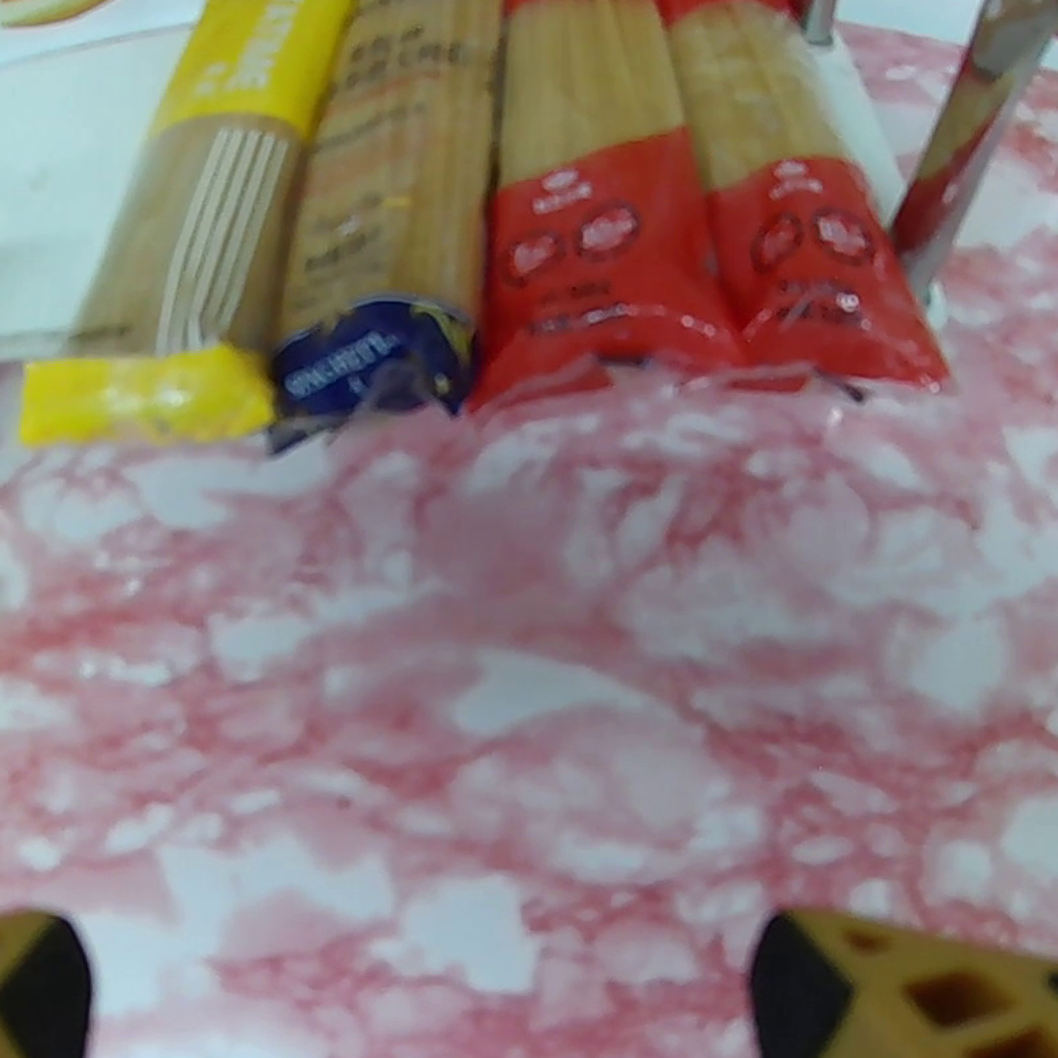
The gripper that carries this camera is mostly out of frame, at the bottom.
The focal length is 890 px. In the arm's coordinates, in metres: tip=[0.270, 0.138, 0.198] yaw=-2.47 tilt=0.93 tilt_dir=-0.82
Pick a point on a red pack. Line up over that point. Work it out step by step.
Red pack: at (599, 237)
Spot straight below the gripper: (497, 959)
Gap right in the picture ≈ 0.041 m
Gap up in the picture ≈ 0.186 m
Picture right, in the arm's axes = (cos(yaw), sin(yaw)) = (cos(-2.47), sin(-2.47)) = (-0.783, -0.622)
Picture up, in the arm's axes = (-sin(yaw), cos(yaw)) = (0.622, -0.783)
Move = gap right × picture right + gap up × picture up = 0.041 × (-0.783, -0.622) + 0.186 × (0.622, -0.783) = (0.084, -0.171) m
Target = tip + move = (0.270, 0.138) + (0.084, -0.171) = (0.354, -0.033) m
Distance to move = √(0.084² + (-0.171)²) = 0.191 m
Lined up before the move (within 0.02 m)? 0.191 ≥ 0.02, so no
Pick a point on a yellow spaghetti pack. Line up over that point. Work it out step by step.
Yellow spaghetti pack: at (171, 340)
Spot straight below the gripper: (497, 959)
Gap right in the picture ≈ -0.085 m
Gap up in the picture ≈ 0.169 m
Picture right, in the arm's axes = (cos(yaw), sin(yaw)) = (cos(-2.47), sin(-2.47)) = (-0.783, -0.622)
Picture up, in the arm's axes = (-sin(yaw), cos(yaw)) = (0.622, -0.783)
Move = gap right × picture right + gap up × picture up = -0.085 × (-0.783, -0.622) + 0.169 × (0.622, -0.783) = (0.172, -0.079) m
Target = tip + move = (0.270, 0.138) + (0.172, -0.079) = (0.442, 0.059) m
Distance to move = √(0.172² + (-0.079)²) = 0.189 m
Lined up before the move (within 0.02 m)? 0.189 ≥ 0.02, so no
